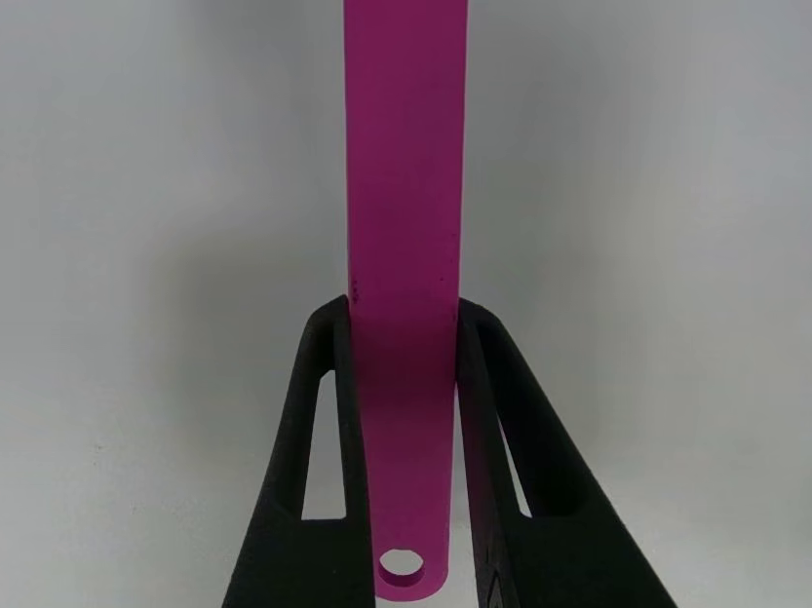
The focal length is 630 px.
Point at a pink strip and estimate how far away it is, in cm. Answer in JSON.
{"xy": [405, 32], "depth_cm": 9.9}
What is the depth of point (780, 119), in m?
0.149
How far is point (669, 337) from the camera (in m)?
0.155
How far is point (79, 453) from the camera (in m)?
0.162
